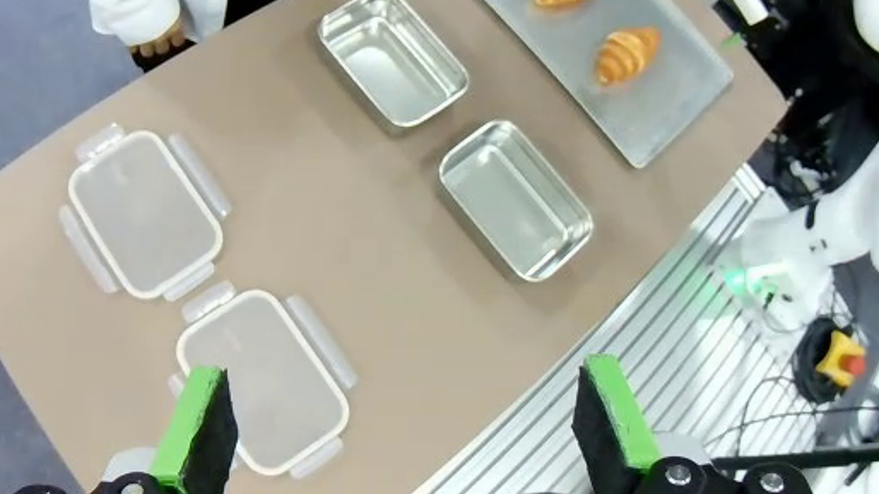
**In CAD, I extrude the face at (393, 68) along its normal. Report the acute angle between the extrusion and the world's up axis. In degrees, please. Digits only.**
1

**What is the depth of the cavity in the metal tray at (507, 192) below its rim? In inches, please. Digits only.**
2

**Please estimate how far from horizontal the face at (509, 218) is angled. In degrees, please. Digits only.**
1

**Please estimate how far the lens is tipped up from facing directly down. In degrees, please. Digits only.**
21

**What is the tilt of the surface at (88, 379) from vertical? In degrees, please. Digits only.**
90

